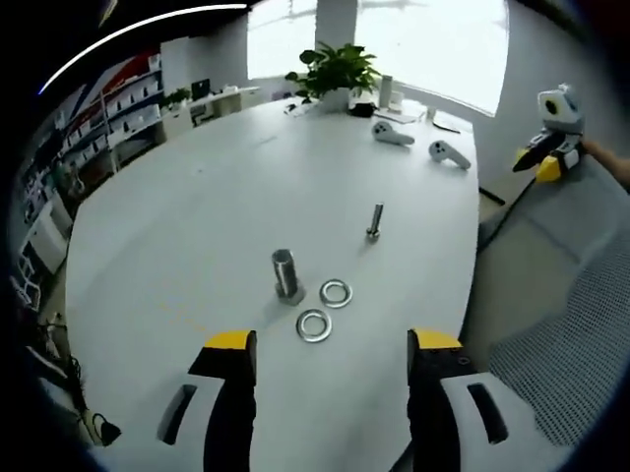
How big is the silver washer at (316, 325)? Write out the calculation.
True size: about 3.6 cm
Edge pixels: (296, 325), (331, 325)
Size in the image = 331 - 296 = 35 px
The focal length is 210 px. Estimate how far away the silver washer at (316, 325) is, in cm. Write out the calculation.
Distance = focal length * true size / size in the image = 210 * 3.6 / 35 = 21.6 cm
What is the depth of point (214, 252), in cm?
26.1
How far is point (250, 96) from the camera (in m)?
2.483
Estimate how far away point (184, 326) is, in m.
0.185
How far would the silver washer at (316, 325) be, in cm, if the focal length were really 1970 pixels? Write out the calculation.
Distance = focal length * true size / size in the image = 1970 * 3.6 / 35 = 202.6 cm
